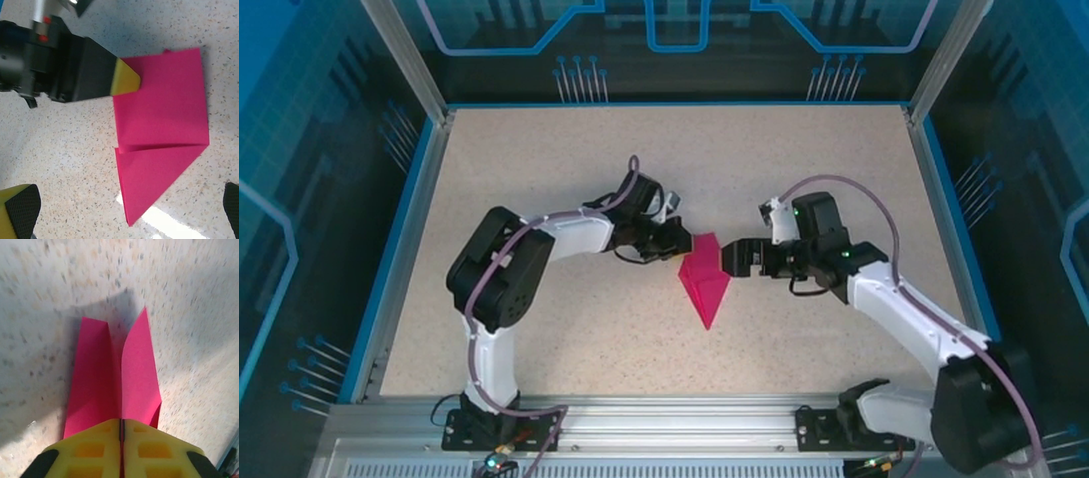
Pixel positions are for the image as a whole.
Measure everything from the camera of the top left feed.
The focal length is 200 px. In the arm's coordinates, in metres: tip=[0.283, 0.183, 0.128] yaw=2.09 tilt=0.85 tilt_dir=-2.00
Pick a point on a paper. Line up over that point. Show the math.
Paper: at (162, 114)
Going straight down, the gripper lands at: (200, 176)
Offset right in the picture: about -0.030 m
Offset up in the picture: about 0.063 m
Picture right, in the arm's axes = (cos(yaw), sin(yaw)) = (cos(2.09), sin(2.09)) = (-0.496, 0.868)
Picture up, in the arm's axes = (-sin(yaw), cos(yaw)) = (-0.868, -0.496)
Move = offset right * picture right + offset up * picture up = -0.030 * (-0.496, 0.868) + 0.063 * (-0.868, -0.496) = (-0.040, -0.057) m
Target = tip + move = (0.283, 0.183) + (-0.040, -0.057) = (0.243, 0.126) m
Distance to move = sqrt((-0.040)^2 + (-0.057)^2) = 0.070 m
Lined up to begin with (within 0.02 m)? 0.070 >= 0.02, so no
